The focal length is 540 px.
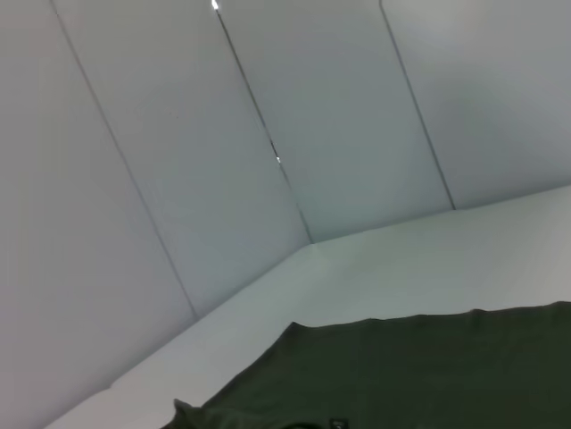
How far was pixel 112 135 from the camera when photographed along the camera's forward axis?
0.998 m

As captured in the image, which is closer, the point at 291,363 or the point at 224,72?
the point at 291,363

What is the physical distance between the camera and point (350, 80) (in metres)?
1.072

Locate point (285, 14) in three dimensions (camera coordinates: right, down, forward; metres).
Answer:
(-0.012, -0.409, 1.100)

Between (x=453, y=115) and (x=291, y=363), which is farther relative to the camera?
(x=453, y=115)

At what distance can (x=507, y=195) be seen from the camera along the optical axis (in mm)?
984

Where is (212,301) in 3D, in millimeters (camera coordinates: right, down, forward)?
(-160, 173, 1112)

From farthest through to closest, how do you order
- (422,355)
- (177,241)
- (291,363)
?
(177,241), (291,363), (422,355)

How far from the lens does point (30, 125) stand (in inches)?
35.23

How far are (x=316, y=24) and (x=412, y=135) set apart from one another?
0.288 metres

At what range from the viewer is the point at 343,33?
1.040 metres

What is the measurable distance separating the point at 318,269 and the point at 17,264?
1.705 ft

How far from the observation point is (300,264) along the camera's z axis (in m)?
1.147

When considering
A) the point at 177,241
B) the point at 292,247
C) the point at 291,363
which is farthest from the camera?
the point at 292,247

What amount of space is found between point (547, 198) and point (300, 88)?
53.5cm

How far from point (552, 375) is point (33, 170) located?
80.1cm

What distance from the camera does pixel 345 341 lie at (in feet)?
2.141

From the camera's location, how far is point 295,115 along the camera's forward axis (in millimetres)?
1189

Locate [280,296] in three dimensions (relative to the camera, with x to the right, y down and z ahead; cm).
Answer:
(-1.8, 14.2, 97.4)

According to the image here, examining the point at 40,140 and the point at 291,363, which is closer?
the point at 291,363

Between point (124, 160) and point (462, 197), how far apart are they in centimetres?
64.1

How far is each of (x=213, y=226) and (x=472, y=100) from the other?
1.840ft

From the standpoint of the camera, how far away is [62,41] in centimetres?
95.2
